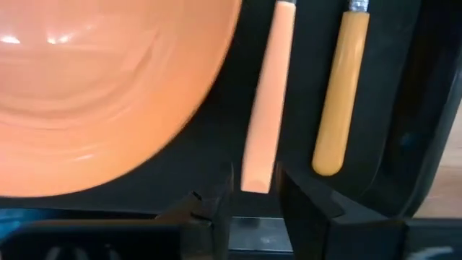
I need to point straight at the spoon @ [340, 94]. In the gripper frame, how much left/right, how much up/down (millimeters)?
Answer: right by 50 mm, up by 27 mm
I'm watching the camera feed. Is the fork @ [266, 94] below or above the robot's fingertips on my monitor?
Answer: above
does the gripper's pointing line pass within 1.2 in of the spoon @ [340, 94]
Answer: nope
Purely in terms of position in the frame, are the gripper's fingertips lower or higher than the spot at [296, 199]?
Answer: higher
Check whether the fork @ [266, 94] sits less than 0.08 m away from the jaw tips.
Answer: yep
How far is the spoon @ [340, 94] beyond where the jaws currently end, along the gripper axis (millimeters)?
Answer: 39 mm
